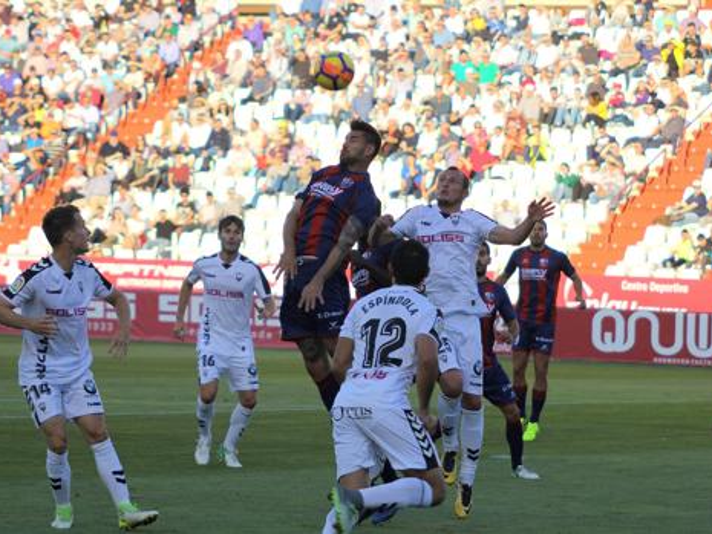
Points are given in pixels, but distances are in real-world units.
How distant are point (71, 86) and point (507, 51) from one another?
11.6 m

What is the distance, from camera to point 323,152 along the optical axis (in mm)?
42009

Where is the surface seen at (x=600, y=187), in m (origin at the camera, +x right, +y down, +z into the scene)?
(5.14, -1.67, 38.30)

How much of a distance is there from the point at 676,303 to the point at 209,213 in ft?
36.7

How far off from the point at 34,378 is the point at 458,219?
3378 mm

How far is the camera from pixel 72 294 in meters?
11.6

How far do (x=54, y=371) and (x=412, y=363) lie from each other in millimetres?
2583

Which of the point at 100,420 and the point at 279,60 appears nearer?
the point at 100,420

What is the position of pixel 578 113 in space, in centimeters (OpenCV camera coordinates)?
(484, -333, 3977)

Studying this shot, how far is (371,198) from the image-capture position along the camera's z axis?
42.6 ft

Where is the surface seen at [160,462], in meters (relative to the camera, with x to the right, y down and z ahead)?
(-1.65, 1.65, 15.43)

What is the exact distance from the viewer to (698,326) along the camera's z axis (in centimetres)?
3247

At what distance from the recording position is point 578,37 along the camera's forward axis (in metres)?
41.9

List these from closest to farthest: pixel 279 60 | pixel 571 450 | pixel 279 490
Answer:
pixel 279 490
pixel 571 450
pixel 279 60

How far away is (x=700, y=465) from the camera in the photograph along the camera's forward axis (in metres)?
16.0

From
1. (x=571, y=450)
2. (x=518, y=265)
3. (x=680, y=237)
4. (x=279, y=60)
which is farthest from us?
(x=279, y=60)

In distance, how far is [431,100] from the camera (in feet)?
137

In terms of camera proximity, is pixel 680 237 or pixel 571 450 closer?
pixel 571 450

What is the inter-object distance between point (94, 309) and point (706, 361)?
12918 mm

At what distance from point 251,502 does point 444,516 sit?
1.41 m

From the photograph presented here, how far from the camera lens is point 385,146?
40027mm

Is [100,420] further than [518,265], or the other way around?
[518,265]

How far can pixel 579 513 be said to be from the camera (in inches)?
497
